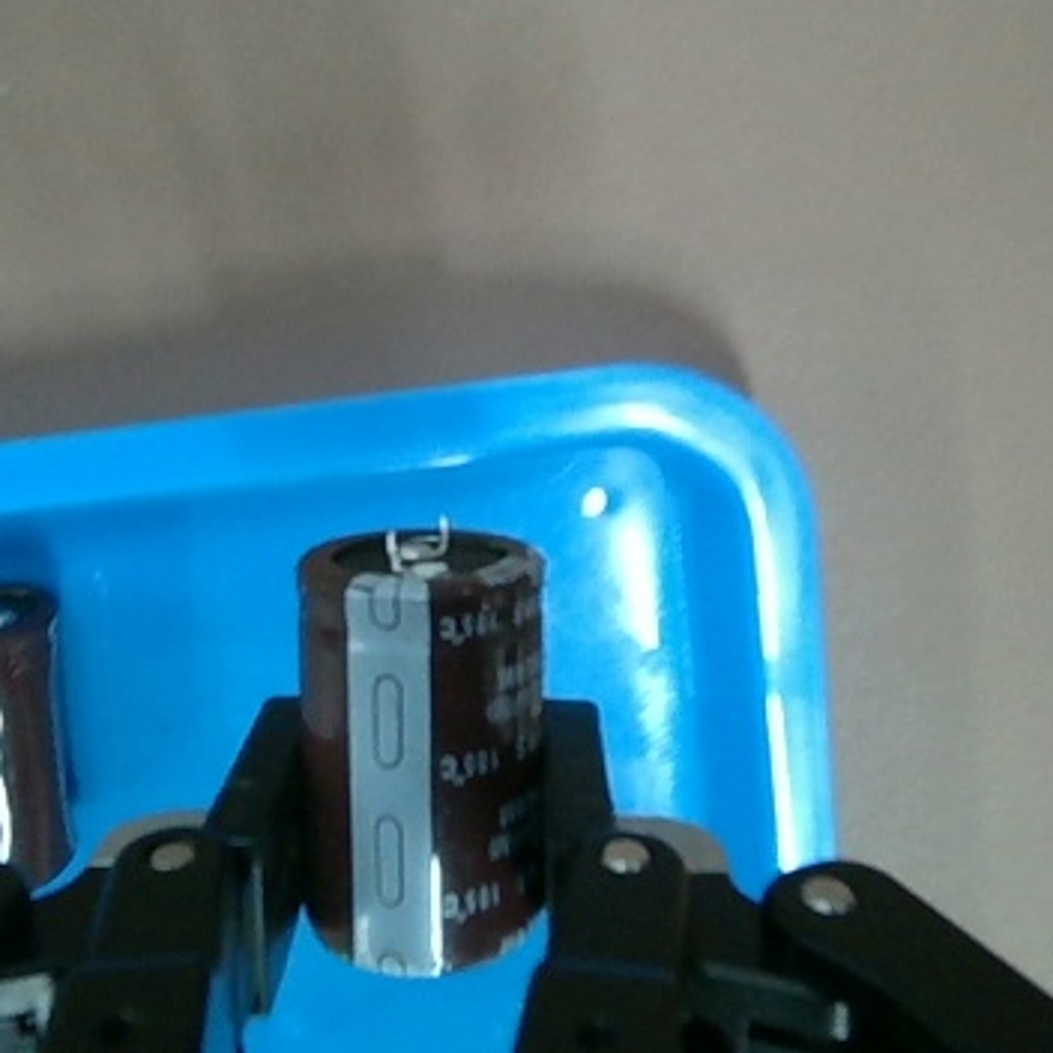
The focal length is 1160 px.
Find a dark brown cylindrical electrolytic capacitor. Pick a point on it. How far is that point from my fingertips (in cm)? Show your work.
Where the fingertips would meet: at (427, 807), depth ≈ 16.4 cm
Dark brown cylindrical electrolytic capacitor: at (420, 623), depth ≈ 12.7 cm
Forward = object depth − fingertip depth = 12.7 − 16.4 = -3.7 cm
Right of the fingertips ≈ 0.2 cm
Down from the fingertips ≈ -3.4 cm
Total distance = √(forward² + right² + down²) = √((-3.7)² + 0.2² + (-3.4)²) = 5.0 cm
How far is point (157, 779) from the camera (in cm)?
27.0
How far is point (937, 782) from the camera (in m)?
0.277
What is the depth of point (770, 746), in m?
0.239
